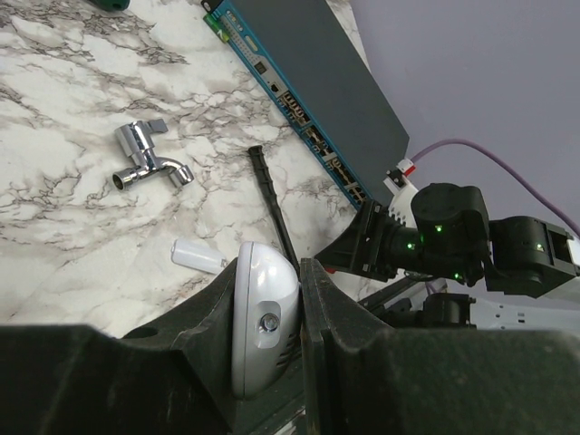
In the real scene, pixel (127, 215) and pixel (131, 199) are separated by 1.8 centimeters, point to point.
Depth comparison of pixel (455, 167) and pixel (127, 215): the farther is pixel (455, 167).
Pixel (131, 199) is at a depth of 35.8 centimeters.
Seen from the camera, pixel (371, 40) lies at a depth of 91.1 centimeters.
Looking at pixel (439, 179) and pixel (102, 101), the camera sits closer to pixel (102, 101).
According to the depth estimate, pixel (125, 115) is 37.5 centimeters from the camera.
